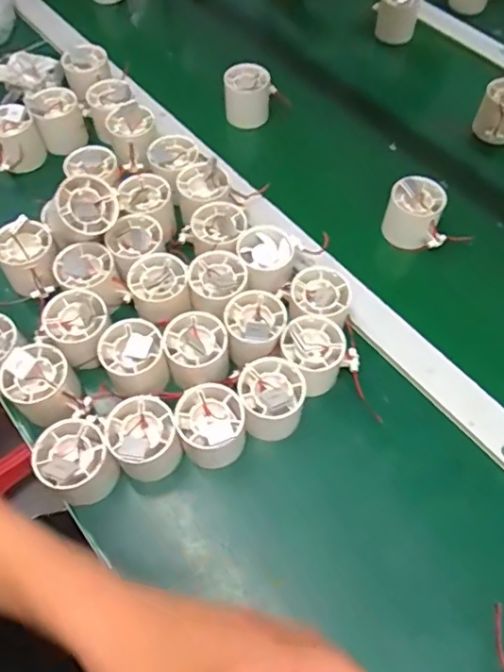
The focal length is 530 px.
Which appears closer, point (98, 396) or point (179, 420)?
point (179, 420)

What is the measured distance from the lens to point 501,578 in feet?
1.35

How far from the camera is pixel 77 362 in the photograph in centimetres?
47.6

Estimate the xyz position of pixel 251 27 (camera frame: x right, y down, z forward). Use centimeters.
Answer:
(-0.1, -66.5, 115.5)

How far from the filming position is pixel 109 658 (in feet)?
0.84

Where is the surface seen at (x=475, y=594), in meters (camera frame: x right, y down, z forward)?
(0.170, 0.197, 0.408)

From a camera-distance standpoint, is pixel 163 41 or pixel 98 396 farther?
pixel 163 41

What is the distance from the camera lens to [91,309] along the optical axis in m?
0.47

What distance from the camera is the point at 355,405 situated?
0.47 meters

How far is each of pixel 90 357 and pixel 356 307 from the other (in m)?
0.25

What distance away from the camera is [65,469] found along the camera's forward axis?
15.77 inches

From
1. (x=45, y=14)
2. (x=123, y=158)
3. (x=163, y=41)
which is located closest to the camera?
(x=123, y=158)

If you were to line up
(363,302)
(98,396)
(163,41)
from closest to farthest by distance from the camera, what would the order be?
(98,396), (363,302), (163,41)

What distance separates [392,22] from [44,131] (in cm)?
49.5

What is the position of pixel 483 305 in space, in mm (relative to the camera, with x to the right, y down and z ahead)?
(313, -41, 723)

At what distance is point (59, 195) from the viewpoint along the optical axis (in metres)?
0.47

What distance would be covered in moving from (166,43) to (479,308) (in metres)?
0.86

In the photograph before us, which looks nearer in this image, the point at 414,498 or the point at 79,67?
the point at 414,498

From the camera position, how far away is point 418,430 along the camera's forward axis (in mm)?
461

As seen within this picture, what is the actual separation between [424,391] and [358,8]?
62.2cm

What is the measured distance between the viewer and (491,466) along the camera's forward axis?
1.469 ft

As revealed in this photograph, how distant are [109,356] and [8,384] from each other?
84 millimetres

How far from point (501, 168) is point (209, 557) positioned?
586 millimetres
